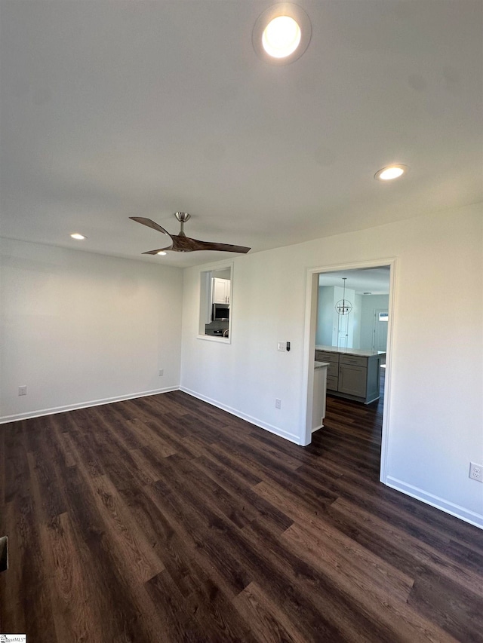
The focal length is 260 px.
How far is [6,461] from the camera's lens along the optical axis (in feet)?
8.80

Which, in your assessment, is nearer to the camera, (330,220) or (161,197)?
(161,197)

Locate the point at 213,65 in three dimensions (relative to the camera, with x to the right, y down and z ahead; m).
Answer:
(-0.10, -0.95, 0.97)

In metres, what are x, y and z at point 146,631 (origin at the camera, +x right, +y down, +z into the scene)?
(-0.47, 1.54, 1.30)

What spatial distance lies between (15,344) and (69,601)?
3.37 metres

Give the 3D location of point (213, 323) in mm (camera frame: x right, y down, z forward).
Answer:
(-606, 33, 5770)

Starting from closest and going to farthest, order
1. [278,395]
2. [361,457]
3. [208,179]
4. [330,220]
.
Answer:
[208,179], [330,220], [361,457], [278,395]

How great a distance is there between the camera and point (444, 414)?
2223 mm

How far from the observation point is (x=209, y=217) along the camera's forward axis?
2514 mm

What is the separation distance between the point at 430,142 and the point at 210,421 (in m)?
3.82

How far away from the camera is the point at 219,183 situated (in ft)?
6.10

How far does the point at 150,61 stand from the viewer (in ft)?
3.16

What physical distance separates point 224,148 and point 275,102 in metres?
0.41

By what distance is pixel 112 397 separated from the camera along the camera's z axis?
4566mm

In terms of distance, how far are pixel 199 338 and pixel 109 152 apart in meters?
3.68

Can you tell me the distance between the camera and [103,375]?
4.46m

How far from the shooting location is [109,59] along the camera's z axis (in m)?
0.96

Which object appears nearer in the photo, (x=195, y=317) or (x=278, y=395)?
(x=278, y=395)

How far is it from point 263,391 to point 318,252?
6.69ft

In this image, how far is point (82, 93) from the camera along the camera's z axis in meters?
1.12

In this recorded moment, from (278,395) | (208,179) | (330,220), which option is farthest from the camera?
(278,395)

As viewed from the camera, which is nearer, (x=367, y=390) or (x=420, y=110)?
(x=420, y=110)

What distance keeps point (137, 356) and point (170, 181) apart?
3.70m
